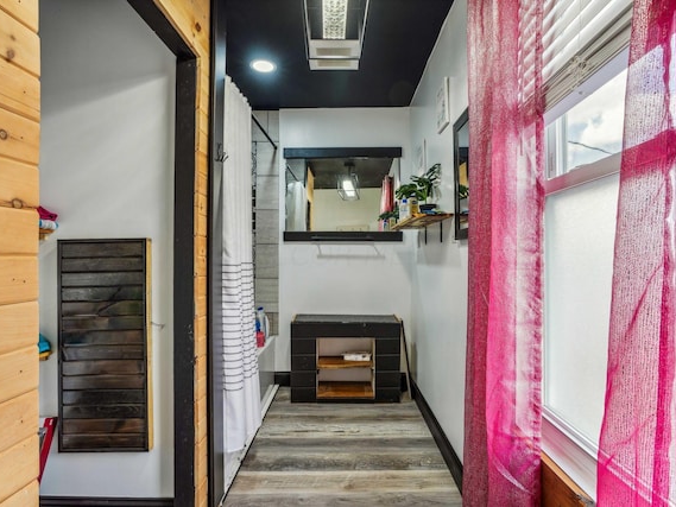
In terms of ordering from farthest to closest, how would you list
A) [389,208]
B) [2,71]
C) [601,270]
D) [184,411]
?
[389,208]
[184,411]
[601,270]
[2,71]

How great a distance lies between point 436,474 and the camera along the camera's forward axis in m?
1.94

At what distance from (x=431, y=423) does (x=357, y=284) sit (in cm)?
132

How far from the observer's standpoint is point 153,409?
64.5 inches

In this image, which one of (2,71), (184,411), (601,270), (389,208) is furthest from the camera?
(389,208)

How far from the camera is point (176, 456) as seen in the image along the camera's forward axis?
1.55 m

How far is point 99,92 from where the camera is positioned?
5.44 feet

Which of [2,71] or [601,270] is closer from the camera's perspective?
[2,71]

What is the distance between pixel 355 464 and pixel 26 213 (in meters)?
1.93

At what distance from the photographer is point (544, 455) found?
1.06 m

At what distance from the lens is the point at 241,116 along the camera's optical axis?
211 cm

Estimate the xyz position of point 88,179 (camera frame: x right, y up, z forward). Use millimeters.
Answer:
(-1105, 327, 1659)

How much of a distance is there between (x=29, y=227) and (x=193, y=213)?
80cm

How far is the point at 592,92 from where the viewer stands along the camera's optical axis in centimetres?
97

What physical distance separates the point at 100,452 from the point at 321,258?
206cm

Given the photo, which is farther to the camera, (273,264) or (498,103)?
(273,264)

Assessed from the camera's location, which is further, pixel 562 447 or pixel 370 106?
pixel 370 106

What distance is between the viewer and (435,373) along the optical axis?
234 cm

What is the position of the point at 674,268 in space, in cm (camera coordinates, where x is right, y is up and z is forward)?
(48, -2, 51)

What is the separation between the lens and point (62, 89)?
5.48ft

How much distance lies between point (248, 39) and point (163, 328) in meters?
1.79

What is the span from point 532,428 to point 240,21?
2.39 metres

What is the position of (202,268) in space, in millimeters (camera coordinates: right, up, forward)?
(-590, -67, 1622)
